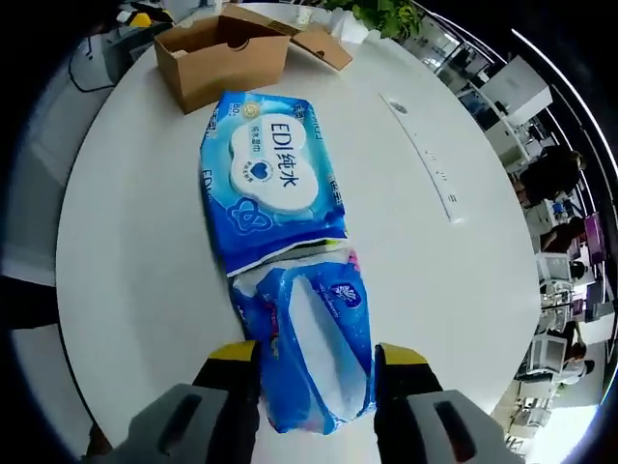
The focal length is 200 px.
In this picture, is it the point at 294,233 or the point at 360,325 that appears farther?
the point at 294,233

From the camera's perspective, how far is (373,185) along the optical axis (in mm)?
230

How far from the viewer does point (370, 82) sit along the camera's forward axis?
320mm

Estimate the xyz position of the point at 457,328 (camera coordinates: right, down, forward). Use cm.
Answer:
(19.5, 11.2, 21.9)

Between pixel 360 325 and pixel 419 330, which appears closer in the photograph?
pixel 360 325

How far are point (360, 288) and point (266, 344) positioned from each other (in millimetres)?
71

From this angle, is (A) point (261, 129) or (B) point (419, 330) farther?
(B) point (419, 330)

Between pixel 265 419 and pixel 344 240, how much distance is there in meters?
0.176

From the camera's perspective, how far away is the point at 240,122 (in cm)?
15.9

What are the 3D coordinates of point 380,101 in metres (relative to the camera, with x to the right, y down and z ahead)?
(0.121, -0.278, 0.302)

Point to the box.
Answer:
[221, 53]

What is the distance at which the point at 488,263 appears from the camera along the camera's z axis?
279 millimetres

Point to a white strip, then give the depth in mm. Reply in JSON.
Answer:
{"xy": [425, 156], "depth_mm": 289}

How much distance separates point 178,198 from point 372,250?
203 mm

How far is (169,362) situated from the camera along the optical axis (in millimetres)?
121

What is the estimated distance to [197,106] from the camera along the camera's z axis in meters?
0.186

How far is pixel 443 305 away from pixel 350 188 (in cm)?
19.0

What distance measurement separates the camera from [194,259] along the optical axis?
15.3 centimetres

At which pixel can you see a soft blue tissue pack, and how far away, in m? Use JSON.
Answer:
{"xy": [314, 338], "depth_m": 0.109}

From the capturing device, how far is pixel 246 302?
12.8 cm
